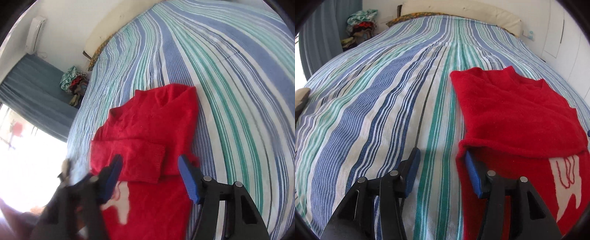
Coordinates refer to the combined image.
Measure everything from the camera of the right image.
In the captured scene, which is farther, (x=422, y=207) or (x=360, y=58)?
(x=360, y=58)

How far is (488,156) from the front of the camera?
0.103 metres

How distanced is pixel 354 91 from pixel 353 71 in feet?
0.450

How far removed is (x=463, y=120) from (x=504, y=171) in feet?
0.246

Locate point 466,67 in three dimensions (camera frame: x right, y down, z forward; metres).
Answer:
(0.058, -0.121, 0.232)

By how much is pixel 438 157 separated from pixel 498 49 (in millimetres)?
760

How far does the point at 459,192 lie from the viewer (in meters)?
0.082

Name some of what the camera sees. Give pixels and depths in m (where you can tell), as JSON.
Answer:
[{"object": "striped bed cover", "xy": [378, 110], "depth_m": 0.139}, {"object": "blue curtain", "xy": [319, 37]}, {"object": "red sweater", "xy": [516, 114], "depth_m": 0.132}, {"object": "cream headboard", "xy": [460, 11]}]

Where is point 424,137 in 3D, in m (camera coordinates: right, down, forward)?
(-0.018, 0.016, 0.117)

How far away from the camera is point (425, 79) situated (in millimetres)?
191

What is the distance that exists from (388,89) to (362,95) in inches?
1.99

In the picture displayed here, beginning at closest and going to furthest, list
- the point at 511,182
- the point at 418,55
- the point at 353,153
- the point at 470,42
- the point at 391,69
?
the point at 511,182 → the point at 353,153 → the point at 391,69 → the point at 418,55 → the point at 470,42

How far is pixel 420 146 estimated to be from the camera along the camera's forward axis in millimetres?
110

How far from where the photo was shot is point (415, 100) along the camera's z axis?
15.3cm

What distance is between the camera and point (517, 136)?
112 mm

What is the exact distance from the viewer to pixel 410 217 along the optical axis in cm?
6.5

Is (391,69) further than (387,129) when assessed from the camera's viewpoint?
Yes

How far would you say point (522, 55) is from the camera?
0.584m
